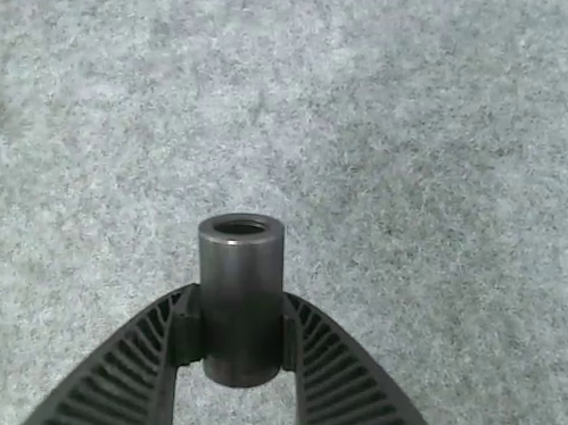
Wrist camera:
[request] How far is point (x=517, y=225) from where the picture was taken?
[reply] It's roughly 0.21 m from the lens.
[request] How far away from the viewer does point (x=123, y=288) sit?
[reply] Approximately 0.23 m.
[request] I want to know how far point (x=96, y=61) is from the camera.
[reply] Estimated at 0.25 m.
[request] I'm checking: point (x=326, y=6) further than 0.52 m from the camera?
[reply] No
